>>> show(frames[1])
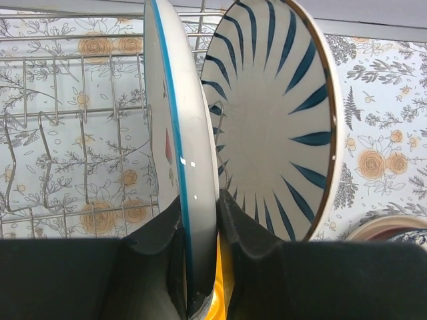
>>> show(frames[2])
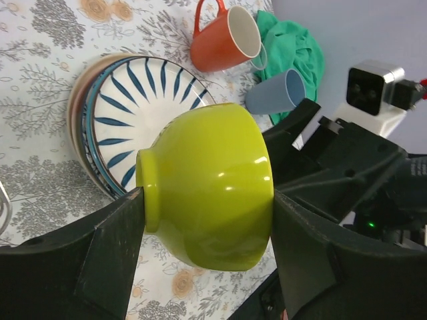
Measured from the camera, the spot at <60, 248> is 6.6 centimetres away.
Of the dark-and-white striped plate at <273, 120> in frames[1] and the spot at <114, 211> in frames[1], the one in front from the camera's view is the dark-and-white striped plate at <273, 120> in frames[1].
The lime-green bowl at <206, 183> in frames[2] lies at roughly 12.5 centimetres from the camera.
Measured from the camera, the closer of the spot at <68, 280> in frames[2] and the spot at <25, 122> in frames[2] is the spot at <68, 280> in frames[2].
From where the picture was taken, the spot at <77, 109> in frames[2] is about 28.6 centimetres away.
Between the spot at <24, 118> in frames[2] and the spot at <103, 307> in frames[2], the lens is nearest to the spot at <103, 307> in frames[2].
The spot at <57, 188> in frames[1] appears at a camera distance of 29.4 centimetres.
